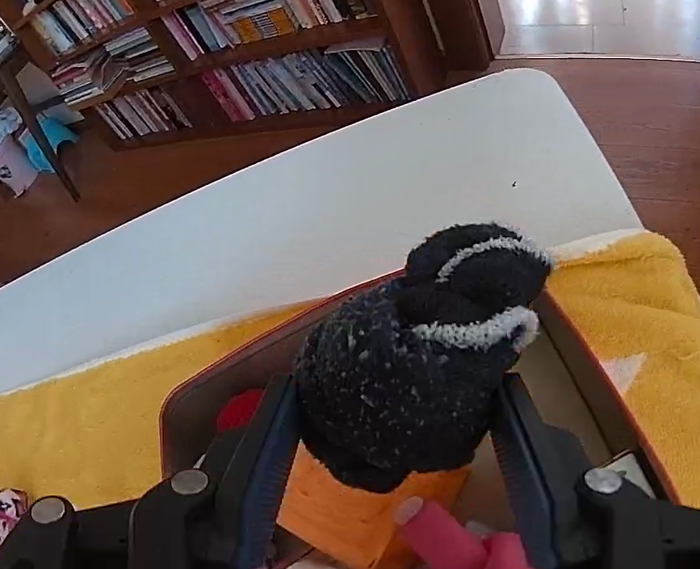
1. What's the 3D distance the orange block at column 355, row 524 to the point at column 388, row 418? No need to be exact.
3 inches.
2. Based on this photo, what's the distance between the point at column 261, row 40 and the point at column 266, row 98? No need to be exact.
10 inches.
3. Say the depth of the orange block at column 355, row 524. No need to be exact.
6 inches.
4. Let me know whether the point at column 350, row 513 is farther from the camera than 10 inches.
Nope.
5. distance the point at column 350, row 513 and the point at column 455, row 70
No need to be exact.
60 inches.
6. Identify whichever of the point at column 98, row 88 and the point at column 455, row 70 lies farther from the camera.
The point at column 98, row 88.
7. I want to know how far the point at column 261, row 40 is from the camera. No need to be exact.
54 inches.
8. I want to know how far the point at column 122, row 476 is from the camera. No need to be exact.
11 inches.
